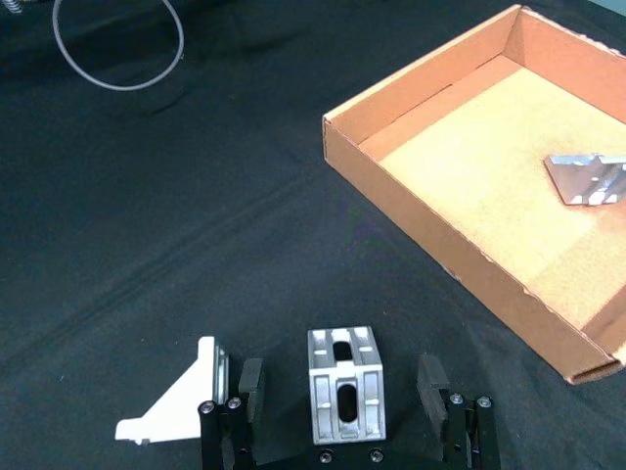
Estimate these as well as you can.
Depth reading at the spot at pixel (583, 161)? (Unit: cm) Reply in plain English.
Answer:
The spot at pixel (583, 161) lies at roughly 25.8 centimeters from the camera.
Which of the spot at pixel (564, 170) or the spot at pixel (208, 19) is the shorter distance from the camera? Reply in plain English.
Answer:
Of the spot at pixel (564, 170) and the spot at pixel (208, 19), the one in front from the camera's view is the spot at pixel (564, 170).
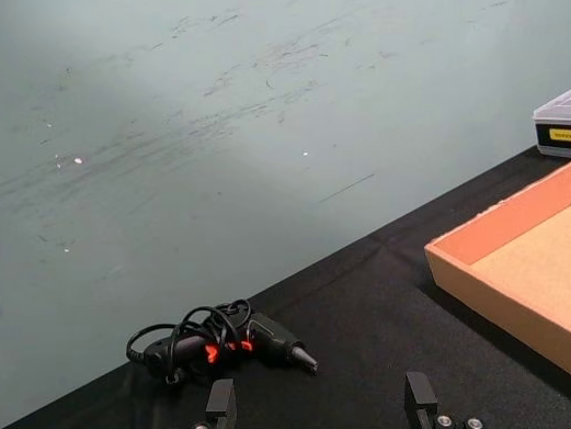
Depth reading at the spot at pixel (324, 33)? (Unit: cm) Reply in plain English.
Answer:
The spot at pixel (324, 33) lies at roughly 67.1 centimeters from the camera.
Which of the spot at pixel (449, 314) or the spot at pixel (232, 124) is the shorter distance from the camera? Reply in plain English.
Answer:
Of the spot at pixel (449, 314) and the spot at pixel (232, 124), the one in front from the camera's view is the spot at pixel (449, 314).
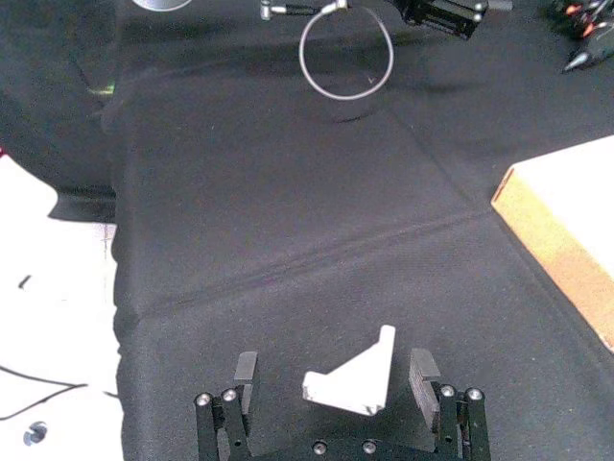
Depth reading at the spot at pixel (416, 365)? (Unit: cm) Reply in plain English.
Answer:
The spot at pixel (416, 365) lies at roughly 15.0 centimeters from the camera.
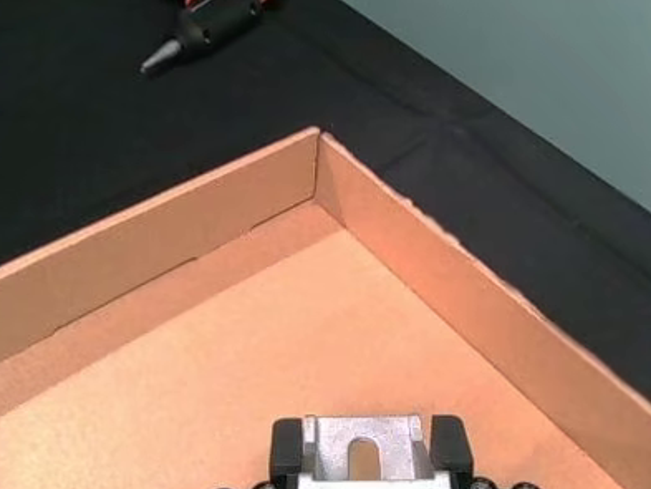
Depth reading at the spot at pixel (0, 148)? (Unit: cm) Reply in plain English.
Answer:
The spot at pixel (0, 148) lies at roughly 31.5 centimeters from the camera.
